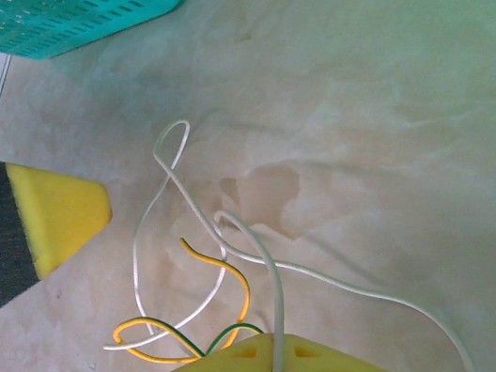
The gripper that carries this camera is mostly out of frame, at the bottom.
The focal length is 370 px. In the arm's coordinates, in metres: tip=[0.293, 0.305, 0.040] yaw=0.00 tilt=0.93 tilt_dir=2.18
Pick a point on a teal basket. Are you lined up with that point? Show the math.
Teal basket: at (36, 22)
Spot straight below the gripper: (328, 346)
Offset right in the picture ≈ -0.161 m
Offset up in the picture ≈ 0.177 m
Picture right, in the arm's axes = (cos(yaw), sin(yaw)) = (cos(0.00), sin(0.00)) = (1.000, 0.000)
Picture up, in the arm's axes = (-sin(yaw), cos(yaw)) = (0.000, 1.000)
Move = offset right × picture right + offset up × picture up = -0.161 × (1.000, 0.000) + 0.177 × (0.000, 1.000) = (-0.161, 0.177) m
New position = tip + move = (0.293, 0.305) + (-0.161, 0.177) = (0.132, 0.482) m
Length of the move = √((-0.161)² + 0.177²) = 0.239 m
Lined up (within 0.02 m)? 0.239 ≥ 0.02, so no
